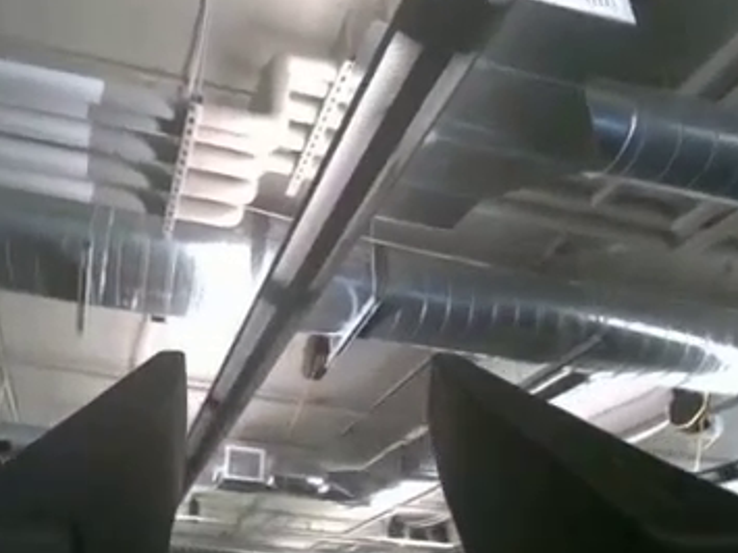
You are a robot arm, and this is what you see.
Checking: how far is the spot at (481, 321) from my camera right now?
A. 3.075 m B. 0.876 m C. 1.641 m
A. 3.075 m
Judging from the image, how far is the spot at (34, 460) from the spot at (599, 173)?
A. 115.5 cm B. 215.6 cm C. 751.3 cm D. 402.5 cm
B. 215.6 cm
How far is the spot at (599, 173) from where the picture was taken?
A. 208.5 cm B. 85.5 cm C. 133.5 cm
A. 208.5 cm
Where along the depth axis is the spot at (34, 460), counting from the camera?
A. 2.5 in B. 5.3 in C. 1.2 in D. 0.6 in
A. 2.5 in
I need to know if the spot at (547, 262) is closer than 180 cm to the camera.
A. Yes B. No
B. No
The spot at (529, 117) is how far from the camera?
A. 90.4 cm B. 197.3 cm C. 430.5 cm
B. 197.3 cm
